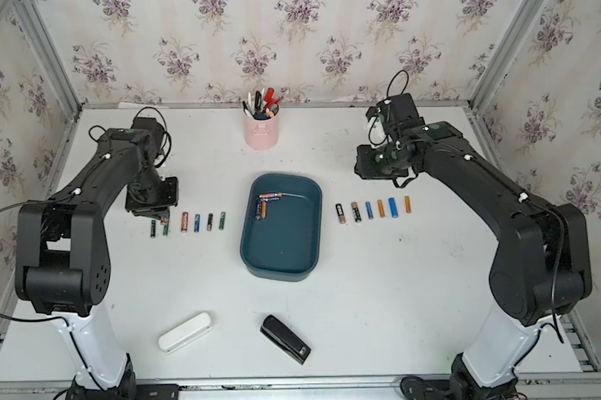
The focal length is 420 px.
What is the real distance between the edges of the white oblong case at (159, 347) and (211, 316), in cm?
10.7
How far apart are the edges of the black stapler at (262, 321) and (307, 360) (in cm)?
10.4
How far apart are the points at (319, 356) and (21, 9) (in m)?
1.00
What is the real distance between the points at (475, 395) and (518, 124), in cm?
71.7
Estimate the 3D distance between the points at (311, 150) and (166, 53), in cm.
46.6
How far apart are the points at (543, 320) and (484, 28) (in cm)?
79.3
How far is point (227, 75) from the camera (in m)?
1.20
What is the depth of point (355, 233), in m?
0.97
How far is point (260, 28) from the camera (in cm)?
108.6
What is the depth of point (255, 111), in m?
1.09
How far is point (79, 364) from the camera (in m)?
0.59
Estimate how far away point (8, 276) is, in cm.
95.1
